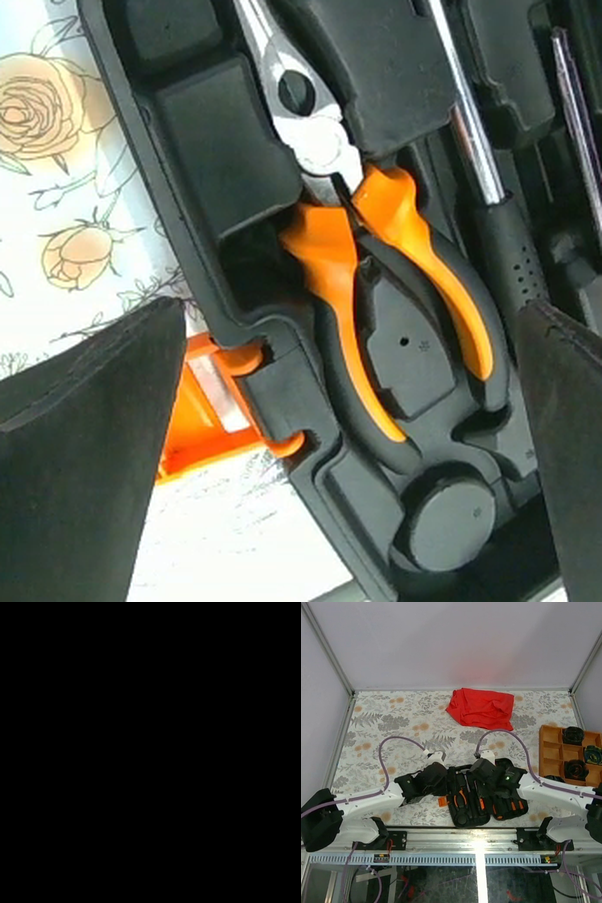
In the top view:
Input: How far am I from the thin screwdriver located at (595,186), measured at the fingertips? Answer in a sentence.
Output: The gap from the gripper tips to the thin screwdriver located at (595,186) is around 10.8 cm.
